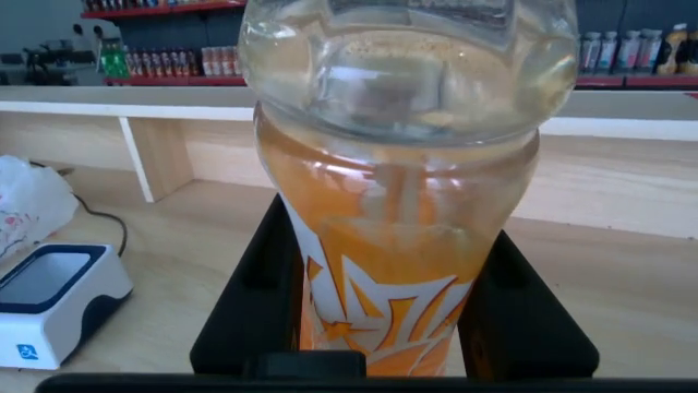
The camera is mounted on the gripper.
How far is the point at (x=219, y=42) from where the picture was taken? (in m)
2.14

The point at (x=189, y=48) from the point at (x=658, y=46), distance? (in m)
2.34

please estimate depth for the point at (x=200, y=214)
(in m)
0.49

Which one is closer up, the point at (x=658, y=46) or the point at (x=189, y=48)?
point at (x=658, y=46)

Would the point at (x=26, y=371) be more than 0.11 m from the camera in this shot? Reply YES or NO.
YES

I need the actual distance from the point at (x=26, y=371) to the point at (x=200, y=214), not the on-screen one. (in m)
0.24

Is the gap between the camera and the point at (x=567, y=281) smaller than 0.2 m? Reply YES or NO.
NO

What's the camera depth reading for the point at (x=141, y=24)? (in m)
2.19

